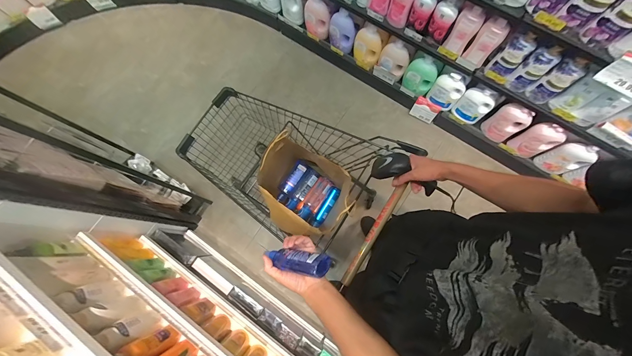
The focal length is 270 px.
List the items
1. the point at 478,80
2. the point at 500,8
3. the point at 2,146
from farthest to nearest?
the point at 478,80 > the point at 500,8 > the point at 2,146

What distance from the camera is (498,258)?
35.5cm

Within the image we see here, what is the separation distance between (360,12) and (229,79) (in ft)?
3.722

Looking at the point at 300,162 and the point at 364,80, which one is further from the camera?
the point at 364,80

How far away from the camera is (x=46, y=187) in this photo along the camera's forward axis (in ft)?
2.610

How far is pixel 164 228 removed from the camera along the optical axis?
1464mm

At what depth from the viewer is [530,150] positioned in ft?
5.187

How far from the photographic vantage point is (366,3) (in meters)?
1.459

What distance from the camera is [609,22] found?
915 millimetres

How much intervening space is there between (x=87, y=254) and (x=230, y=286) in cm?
66.4

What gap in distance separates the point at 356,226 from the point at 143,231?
3.894ft

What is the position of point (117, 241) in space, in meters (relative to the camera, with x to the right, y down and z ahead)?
(-0.809, 0.259, 1.111)

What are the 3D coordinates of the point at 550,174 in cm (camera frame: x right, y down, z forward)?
(142.6, -1.9, 165.8)

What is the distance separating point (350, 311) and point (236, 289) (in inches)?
38.54

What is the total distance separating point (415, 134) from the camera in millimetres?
1956

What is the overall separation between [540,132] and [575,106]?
0.723ft

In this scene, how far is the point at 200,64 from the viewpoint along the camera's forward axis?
2168 mm

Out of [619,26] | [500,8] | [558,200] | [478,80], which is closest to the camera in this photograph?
[558,200]

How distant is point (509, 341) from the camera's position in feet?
0.875

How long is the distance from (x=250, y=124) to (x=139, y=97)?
1.340m

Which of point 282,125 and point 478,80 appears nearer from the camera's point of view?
point 282,125

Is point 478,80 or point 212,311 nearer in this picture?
point 212,311

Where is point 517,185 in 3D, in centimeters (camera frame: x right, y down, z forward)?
(41.8, 1.6, 56.7)
